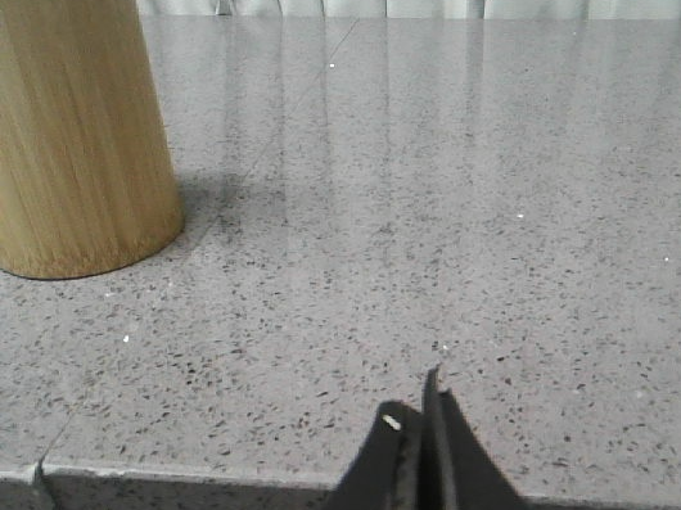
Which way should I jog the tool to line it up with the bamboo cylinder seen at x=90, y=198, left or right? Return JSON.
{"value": "left"}
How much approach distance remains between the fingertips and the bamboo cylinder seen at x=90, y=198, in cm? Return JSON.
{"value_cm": 14.7}
